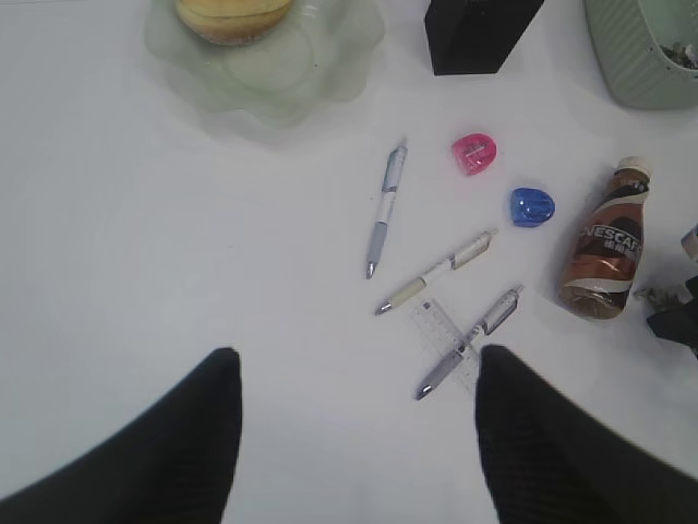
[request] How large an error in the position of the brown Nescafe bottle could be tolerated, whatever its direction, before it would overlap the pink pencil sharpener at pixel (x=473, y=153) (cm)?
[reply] 10.2
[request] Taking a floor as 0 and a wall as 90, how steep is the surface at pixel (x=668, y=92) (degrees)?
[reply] 82
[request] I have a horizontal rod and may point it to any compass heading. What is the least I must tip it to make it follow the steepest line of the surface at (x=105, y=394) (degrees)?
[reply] 0
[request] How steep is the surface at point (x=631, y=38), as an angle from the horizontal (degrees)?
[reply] 86
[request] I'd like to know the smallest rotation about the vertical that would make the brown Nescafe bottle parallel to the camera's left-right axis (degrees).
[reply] 64
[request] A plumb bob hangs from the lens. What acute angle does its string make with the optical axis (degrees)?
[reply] 16
